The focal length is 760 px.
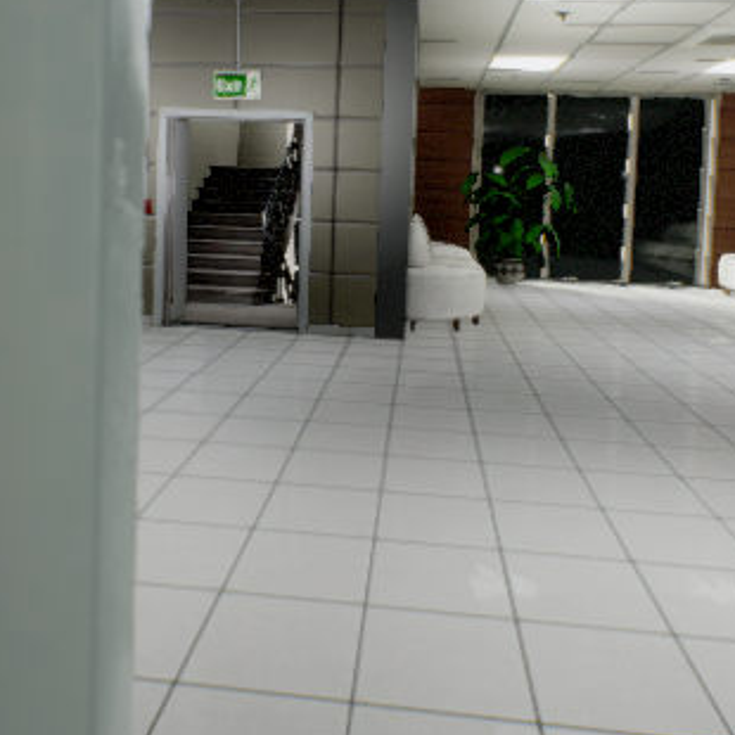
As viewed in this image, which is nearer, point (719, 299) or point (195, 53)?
point (195, 53)

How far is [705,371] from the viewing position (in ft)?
21.8

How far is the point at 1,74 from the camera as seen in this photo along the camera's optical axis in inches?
14.9

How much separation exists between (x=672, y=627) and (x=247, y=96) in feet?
19.2

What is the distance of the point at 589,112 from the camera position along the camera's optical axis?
12.8 metres

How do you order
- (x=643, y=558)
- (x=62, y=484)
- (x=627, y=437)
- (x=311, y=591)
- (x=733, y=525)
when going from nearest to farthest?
(x=62, y=484), (x=311, y=591), (x=643, y=558), (x=733, y=525), (x=627, y=437)

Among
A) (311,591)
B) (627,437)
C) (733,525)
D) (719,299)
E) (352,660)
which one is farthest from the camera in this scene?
(719,299)

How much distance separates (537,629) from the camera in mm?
2679

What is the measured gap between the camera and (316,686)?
233cm

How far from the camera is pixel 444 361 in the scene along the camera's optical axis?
6549mm

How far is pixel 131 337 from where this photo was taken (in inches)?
17.9

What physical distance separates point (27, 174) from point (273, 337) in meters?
6.88

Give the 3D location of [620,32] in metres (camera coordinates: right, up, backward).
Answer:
(2.80, 3.74, -8.05)

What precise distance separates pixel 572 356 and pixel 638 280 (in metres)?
7.15

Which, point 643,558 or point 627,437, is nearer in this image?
point 643,558

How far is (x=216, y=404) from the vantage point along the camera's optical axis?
4988mm

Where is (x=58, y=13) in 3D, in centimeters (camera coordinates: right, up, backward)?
(-16, 19, -37)

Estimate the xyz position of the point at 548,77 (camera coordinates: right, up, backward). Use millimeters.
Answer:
(2795, 4522, -11282)

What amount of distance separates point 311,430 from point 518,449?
1175mm

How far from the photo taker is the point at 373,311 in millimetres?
7380

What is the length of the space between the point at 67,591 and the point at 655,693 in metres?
2.32

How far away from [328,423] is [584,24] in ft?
18.5

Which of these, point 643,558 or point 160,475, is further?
point 160,475
